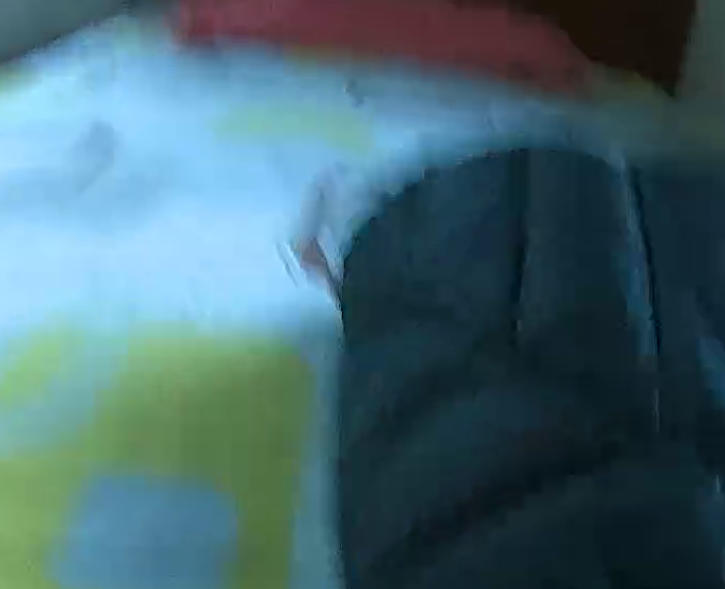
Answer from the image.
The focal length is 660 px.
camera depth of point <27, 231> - 42 cm
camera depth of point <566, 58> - 132 cm
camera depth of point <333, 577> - 21 cm
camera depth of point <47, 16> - 169 cm
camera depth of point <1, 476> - 23 cm
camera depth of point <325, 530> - 23 cm
